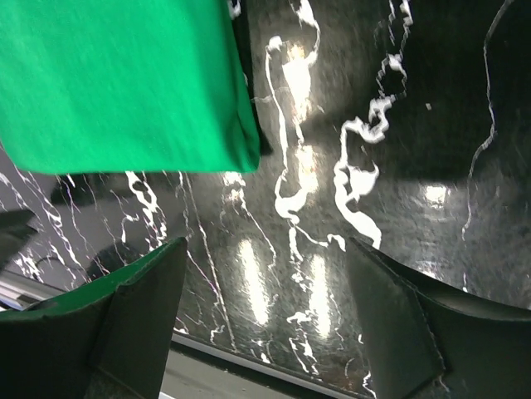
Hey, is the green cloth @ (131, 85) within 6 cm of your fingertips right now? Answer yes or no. no
